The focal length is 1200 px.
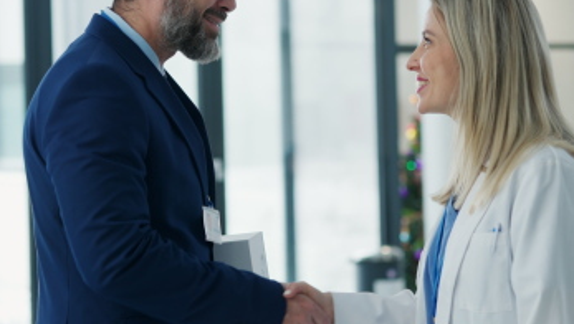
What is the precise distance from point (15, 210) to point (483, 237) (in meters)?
4.67

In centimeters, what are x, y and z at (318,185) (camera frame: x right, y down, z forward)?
(19, 15, 741)

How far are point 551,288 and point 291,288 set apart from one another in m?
0.55

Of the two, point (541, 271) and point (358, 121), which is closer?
point (541, 271)

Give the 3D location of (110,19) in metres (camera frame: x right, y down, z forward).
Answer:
(-0.34, -0.27, 2.28)

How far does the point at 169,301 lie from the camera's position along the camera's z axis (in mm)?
2086

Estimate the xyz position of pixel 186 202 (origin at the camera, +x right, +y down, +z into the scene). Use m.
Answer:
(-0.19, 0.07, 2.21)

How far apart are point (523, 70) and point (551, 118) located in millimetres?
102

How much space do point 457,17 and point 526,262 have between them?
0.49 metres

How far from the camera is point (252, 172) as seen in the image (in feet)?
23.6

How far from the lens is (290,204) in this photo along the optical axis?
7.33 m

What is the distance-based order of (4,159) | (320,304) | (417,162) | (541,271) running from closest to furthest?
1. (541,271)
2. (320,304)
3. (4,159)
4. (417,162)

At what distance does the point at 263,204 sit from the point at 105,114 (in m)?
5.20

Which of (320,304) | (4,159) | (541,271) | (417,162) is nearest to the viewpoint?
(541,271)

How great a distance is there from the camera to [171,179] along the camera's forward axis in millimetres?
2174

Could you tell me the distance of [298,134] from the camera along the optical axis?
735 centimetres

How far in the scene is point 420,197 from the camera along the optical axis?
8.45 m

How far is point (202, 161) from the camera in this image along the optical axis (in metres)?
2.33

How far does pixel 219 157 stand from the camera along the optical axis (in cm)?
708

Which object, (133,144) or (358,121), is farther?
(358,121)

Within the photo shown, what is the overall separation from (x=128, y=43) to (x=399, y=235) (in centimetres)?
549

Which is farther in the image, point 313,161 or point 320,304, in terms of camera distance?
point 313,161

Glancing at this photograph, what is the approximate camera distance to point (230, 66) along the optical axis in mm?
7110
